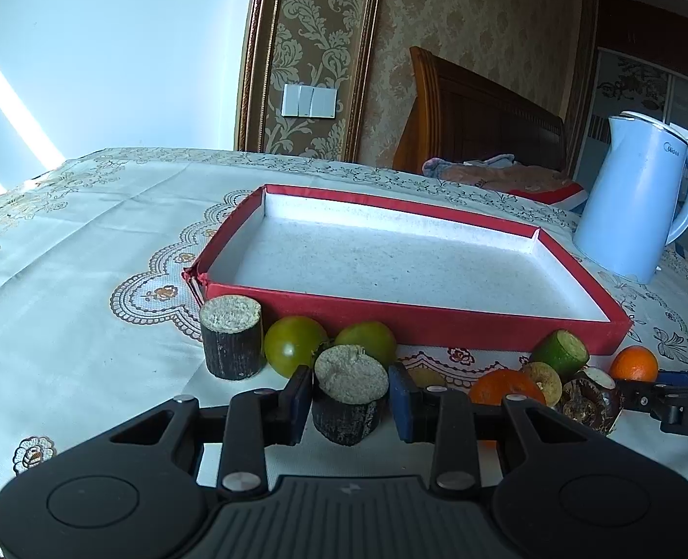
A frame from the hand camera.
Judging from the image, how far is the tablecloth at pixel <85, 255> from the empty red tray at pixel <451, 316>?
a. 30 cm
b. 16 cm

a

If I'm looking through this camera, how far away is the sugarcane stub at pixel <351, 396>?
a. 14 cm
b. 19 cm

a

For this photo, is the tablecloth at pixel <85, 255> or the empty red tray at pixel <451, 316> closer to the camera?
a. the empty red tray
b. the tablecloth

a

